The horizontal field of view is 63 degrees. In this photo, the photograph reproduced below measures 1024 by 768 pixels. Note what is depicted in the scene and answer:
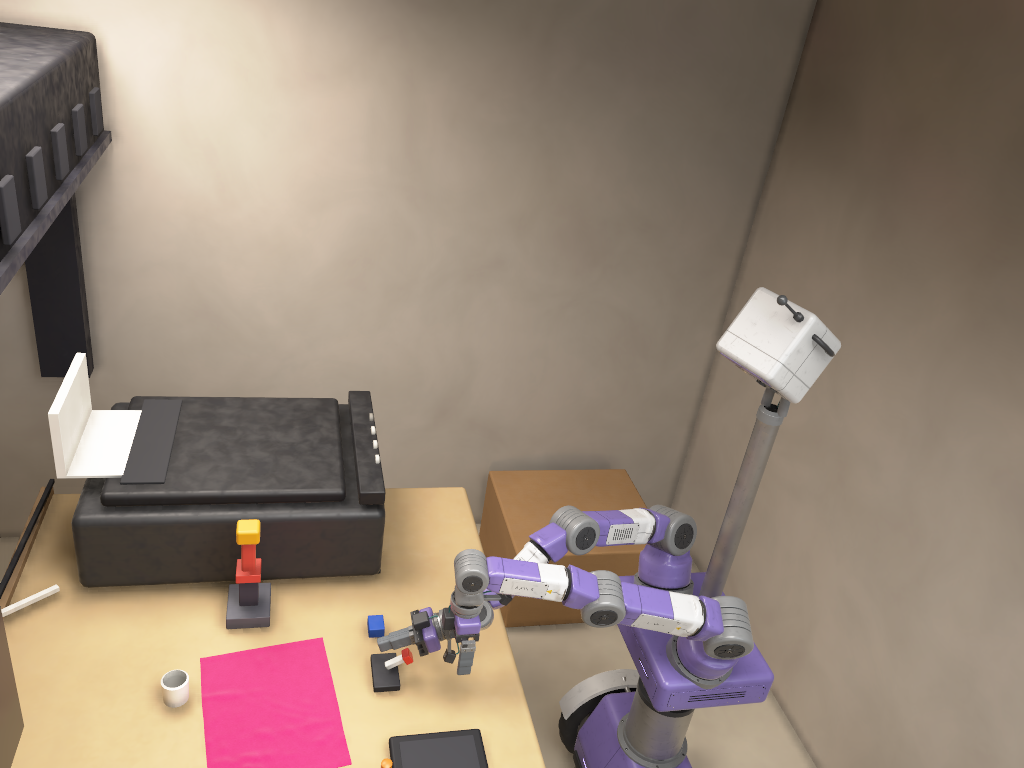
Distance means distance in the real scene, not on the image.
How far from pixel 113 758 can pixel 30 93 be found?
4.639ft

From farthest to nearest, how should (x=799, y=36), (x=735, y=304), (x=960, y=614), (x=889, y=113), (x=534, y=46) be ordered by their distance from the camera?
(x=735, y=304), (x=799, y=36), (x=534, y=46), (x=889, y=113), (x=960, y=614)

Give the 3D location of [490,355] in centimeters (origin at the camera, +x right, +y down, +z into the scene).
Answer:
(-8.3, -11.1, 326.7)

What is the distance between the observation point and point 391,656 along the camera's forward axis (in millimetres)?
1978

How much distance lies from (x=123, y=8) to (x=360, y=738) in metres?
2.10

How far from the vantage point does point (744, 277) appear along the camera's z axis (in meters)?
3.29

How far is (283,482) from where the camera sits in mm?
2104

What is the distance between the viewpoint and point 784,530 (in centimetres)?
299.7

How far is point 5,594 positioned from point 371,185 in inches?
63.58

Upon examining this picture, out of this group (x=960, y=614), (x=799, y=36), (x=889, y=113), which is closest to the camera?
(x=960, y=614)

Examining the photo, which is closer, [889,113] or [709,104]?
[889,113]

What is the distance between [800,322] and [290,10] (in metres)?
1.81

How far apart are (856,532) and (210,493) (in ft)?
6.25

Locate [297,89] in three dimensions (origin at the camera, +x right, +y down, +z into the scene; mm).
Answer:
(-672, -923, 2638)

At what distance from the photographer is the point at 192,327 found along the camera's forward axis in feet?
9.67

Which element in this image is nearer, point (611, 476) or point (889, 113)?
point (889, 113)

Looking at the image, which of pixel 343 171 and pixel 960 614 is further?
pixel 343 171

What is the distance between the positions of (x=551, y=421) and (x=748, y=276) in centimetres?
97.1

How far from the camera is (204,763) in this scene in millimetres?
1692

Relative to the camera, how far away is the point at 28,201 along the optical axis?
6.033ft

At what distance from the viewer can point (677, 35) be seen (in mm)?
2814

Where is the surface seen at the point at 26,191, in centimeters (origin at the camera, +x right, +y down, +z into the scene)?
(-105.1, -41.7, 182.4)

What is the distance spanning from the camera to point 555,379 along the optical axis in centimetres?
338.9
